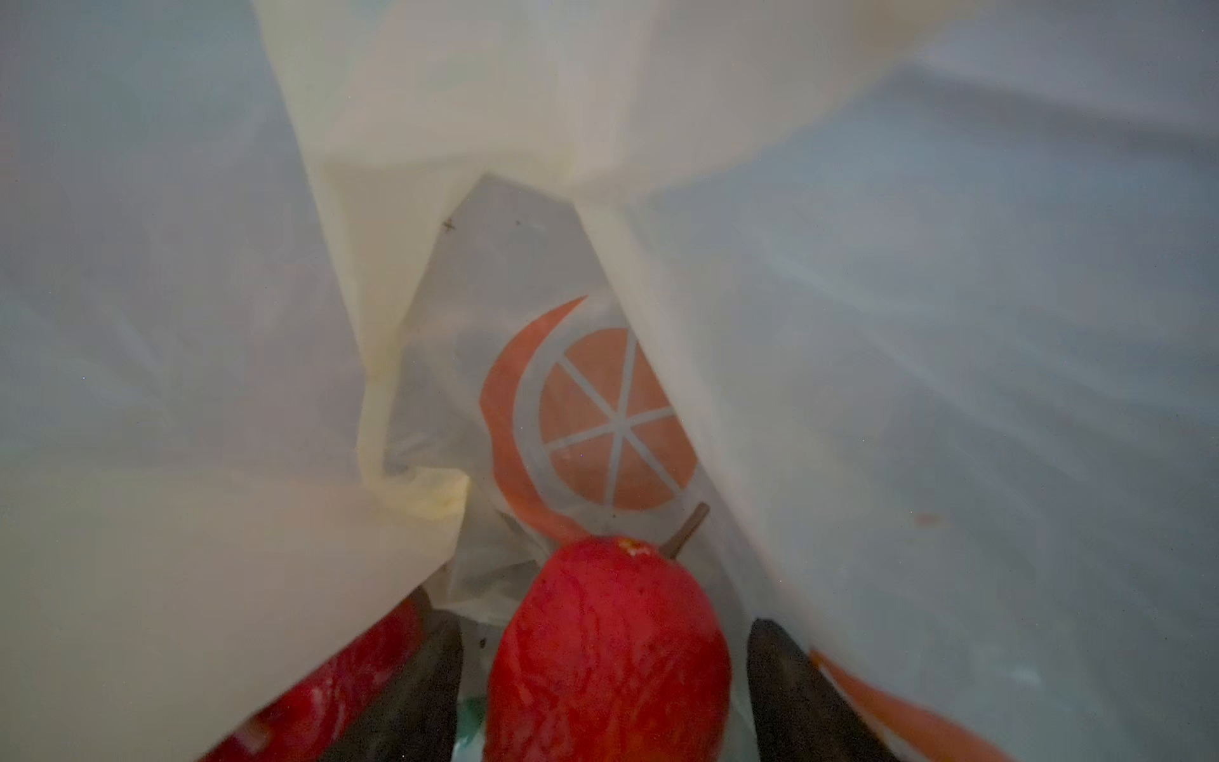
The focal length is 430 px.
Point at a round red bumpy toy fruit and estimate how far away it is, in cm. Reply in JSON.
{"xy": [611, 673], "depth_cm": 8.0}
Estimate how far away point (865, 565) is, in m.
0.117
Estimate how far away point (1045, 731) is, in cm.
10.3
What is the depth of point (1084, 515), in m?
0.114
